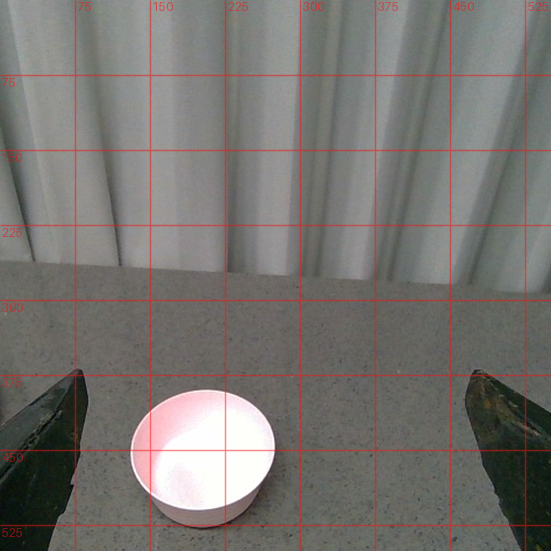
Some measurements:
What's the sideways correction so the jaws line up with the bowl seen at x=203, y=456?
For the bowl seen at x=203, y=456: 33 millimetres to the left.
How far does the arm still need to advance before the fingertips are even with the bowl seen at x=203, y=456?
About 208 millimetres, forward only.
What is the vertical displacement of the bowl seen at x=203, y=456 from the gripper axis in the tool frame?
Moving 284 millimetres down aligns it.
